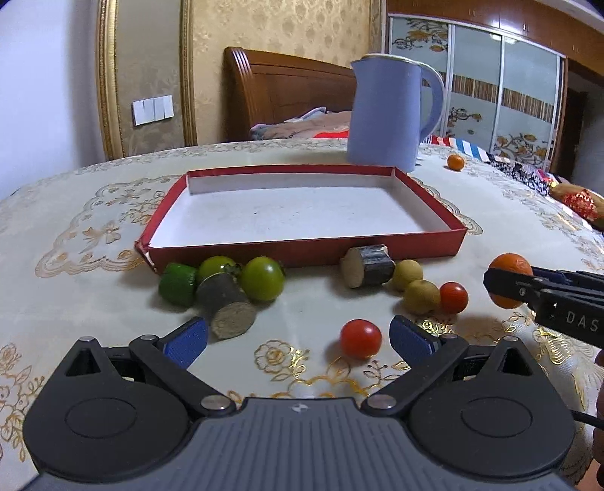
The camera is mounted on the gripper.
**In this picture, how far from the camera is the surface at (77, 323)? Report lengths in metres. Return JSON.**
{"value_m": 0.179}

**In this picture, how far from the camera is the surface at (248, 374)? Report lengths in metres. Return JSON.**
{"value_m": 0.164}

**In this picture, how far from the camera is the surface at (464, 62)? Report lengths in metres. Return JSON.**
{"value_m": 2.430}

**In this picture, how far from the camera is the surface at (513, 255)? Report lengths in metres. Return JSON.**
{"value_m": 0.173}

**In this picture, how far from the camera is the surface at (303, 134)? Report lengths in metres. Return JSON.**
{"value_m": 1.135}

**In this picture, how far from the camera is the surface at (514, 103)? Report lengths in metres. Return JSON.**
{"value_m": 2.296}

